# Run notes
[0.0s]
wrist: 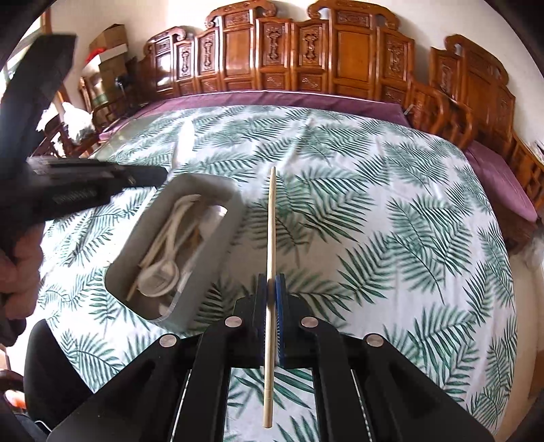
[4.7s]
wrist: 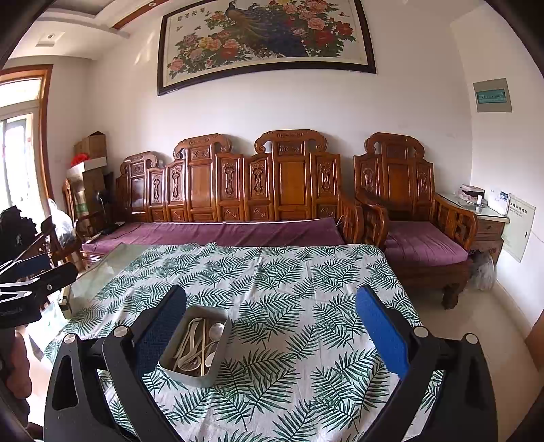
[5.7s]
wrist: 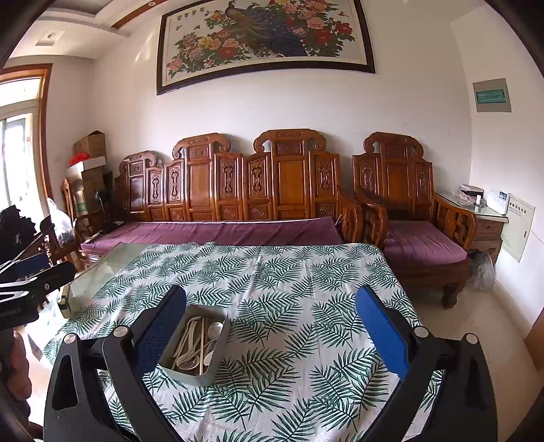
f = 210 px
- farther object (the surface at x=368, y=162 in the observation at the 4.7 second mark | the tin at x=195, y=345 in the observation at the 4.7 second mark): surface at x=368, y=162 in the observation at the 4.7 second mark
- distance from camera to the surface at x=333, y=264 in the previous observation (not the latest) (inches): 29
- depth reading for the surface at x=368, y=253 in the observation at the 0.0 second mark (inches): 10
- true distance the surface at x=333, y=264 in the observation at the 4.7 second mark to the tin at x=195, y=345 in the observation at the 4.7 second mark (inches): 21
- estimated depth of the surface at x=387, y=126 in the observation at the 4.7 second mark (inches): 50
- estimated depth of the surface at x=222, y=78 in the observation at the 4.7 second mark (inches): 52
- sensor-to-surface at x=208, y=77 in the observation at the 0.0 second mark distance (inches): 45
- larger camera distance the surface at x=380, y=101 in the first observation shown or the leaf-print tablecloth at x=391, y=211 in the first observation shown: surface at x=380, y=101 in the first observation shown
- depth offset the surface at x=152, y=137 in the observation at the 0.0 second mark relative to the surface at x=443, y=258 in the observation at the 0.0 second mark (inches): 13
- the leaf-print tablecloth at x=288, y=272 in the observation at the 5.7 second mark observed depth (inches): 28
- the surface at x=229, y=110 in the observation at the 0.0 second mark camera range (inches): 23
